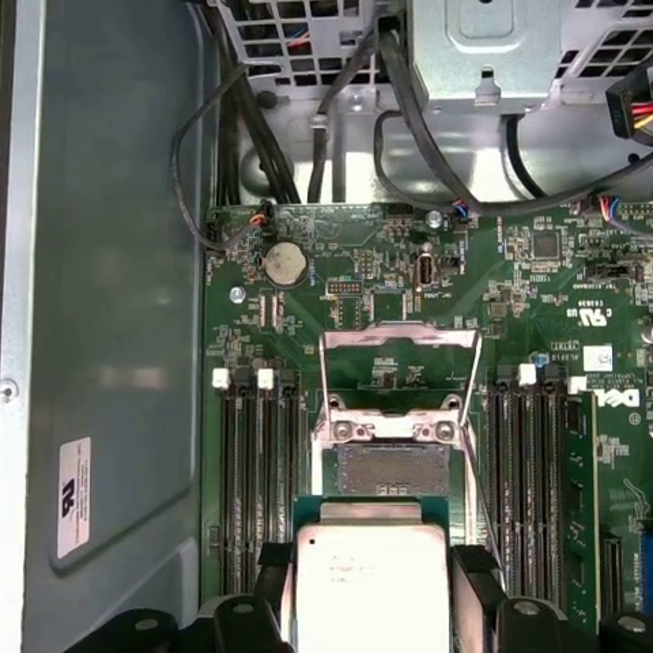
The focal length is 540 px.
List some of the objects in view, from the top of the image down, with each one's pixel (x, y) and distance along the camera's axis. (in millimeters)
1. black cable: [365, 49]; 235 mm
2. black cable: [214, 98]; 244 mm
3. black cable: [512, 123]; 261 mm
4. black memory slot: [290, 392]; 246 mm
5. black memory slot: [558, 402]; 241 mm
6. black memory slot: [248, 403]; 252 mm
7. black memory slot: [270, 407]; 252 mm
8. black memory slot: [520, 414]; 244 mm
9. metal CPU socket bracket: [449, 425]; 242 mm
10. black memory slot: [494, 444]; 244 mm
11. black memory slot: [229, 459]; 251 mm
12. black memory slot: [542, 491]; 241 mm
13. black memory slot: [506, 517]; 244 mm
14. black memory slot: [528, 523]; 242 mm

